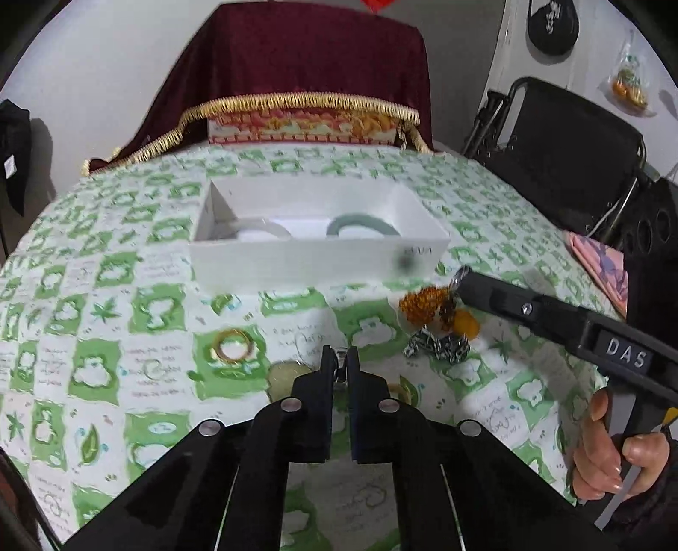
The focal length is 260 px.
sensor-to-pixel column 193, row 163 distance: 34 centimetres
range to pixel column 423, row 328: 17 centimetres
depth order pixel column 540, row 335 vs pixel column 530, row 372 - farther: pixel column 530, row 372
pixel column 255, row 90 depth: 38 centimetres
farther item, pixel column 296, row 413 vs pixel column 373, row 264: pixel column 373, row 264
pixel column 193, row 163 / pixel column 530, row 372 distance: 49 centimetres
